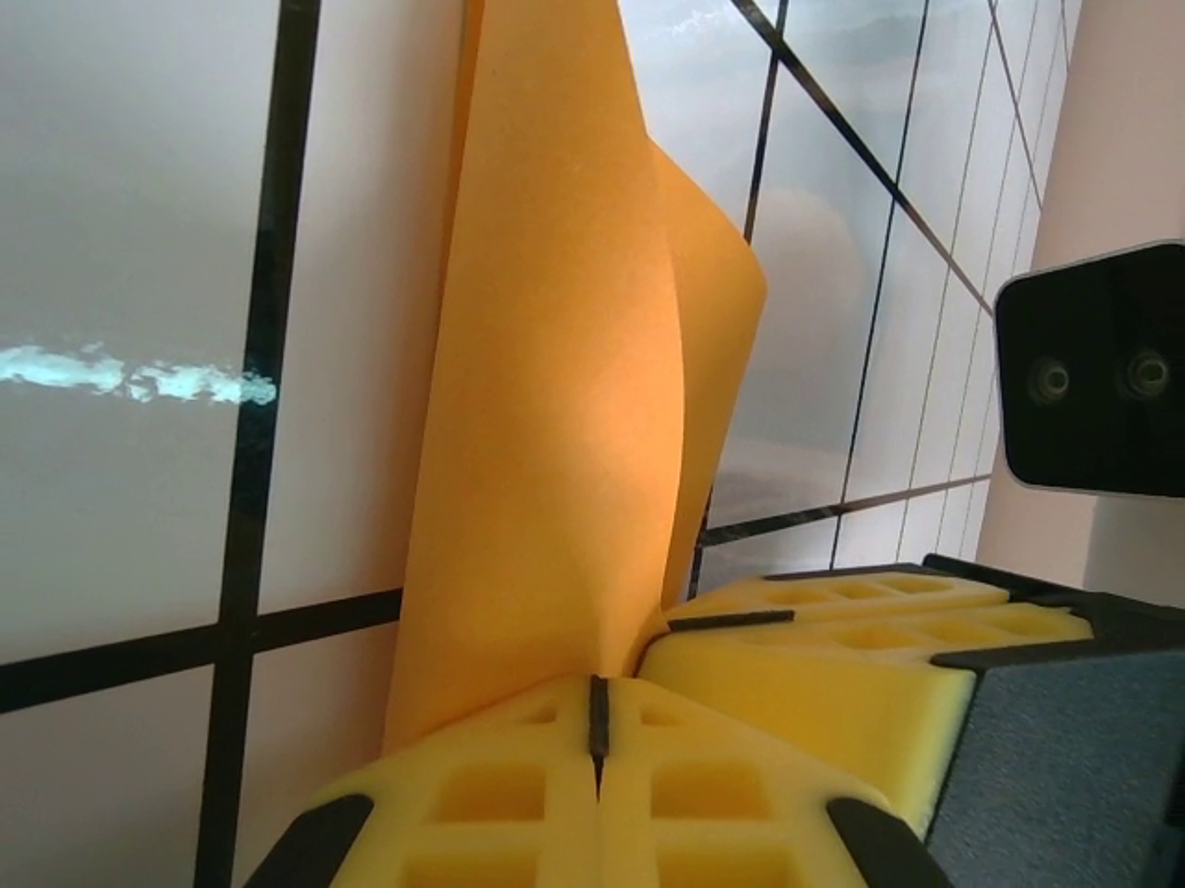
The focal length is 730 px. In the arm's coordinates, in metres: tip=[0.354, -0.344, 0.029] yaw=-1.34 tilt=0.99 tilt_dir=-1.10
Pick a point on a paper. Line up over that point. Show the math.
Paper: at (556, 370)
Spot straight below the gripper: (492, 670)
Gap right in the picture ~ -0.005 m, after correcting for the viewing angle (in raw pixels, the point is right of the landing spot)
Gap up in the picture ~ 0.044 m
Picture right, in the arm's axes = (cos(yaw), sin(yaw)) = (cos(-1.34), sin(-1.34)) = (0.229, -0.973)
Picture up, in the arm's axes = (-sin(yaw), cos(yaw)) = (0.973, 0.229)
Move = gap right * picture right + gap up * picture up = -0.005 * (0.229, -0.973) + 0.044 * (0.973, 0.229) = (0.042, 0.015) m
Goal = tip + move = (0.354, -0.344) + (0.042, 0.015) = (0.396, -0.329) m
Distance to move = sqrt(0.042**2 + 0.015**2) = 0.045 m
Lined up already (within 0.02 m)? 0.045 >= 0.02, so no
